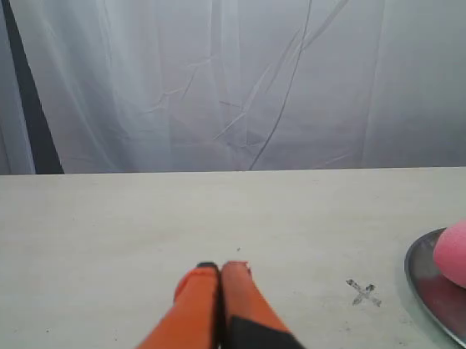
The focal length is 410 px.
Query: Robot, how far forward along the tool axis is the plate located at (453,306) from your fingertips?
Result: 234 millimeters.
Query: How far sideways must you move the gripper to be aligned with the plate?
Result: Right by 227 millimeters.
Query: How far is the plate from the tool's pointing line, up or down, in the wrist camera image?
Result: Down by 183 millimeters.
